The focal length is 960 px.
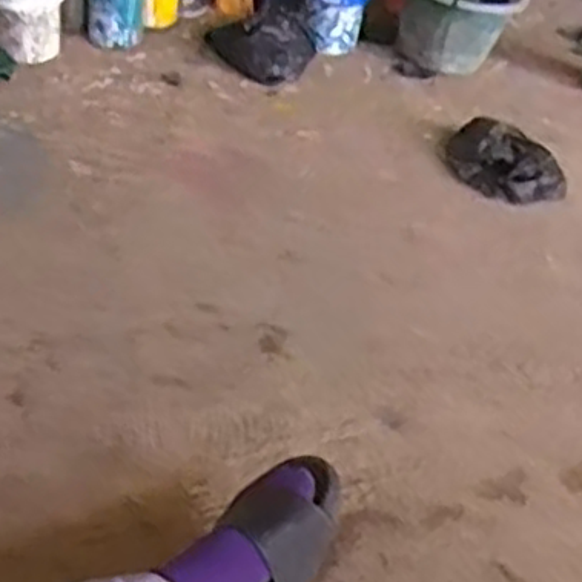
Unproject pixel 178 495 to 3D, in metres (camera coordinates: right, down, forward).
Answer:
(-0.117, 0.210, 0.998)

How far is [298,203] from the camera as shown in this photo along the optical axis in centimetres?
143.6

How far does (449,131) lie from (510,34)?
381mm

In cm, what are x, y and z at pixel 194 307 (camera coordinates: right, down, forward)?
(-12.4, 2.1, 121.9)

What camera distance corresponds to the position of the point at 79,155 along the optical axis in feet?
4.621

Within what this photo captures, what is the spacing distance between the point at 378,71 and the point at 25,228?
744mm

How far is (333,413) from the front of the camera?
43.94 inches

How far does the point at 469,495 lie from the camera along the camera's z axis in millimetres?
1060

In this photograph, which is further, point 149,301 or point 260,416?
point 149,301

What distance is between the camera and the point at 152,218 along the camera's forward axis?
4.445ft

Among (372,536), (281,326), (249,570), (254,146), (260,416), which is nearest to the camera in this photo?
(249,570)

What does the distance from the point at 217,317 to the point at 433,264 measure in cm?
34.1

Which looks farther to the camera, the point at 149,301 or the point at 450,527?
the point at 149,301

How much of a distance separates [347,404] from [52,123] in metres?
0.665

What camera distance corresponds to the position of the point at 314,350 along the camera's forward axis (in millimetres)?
1194

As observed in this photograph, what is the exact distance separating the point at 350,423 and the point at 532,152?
2.056 ft

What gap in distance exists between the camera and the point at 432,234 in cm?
144.4

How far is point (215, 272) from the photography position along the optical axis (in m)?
1.276

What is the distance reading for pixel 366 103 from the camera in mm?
1647

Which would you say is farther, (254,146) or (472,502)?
(254,146)

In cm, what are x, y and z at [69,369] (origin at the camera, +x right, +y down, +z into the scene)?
(-26.3, 9.4, 112.8)

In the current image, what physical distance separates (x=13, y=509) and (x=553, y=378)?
655 mm

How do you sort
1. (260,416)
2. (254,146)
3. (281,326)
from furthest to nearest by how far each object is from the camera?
(254,146), (281,326), (260,416)
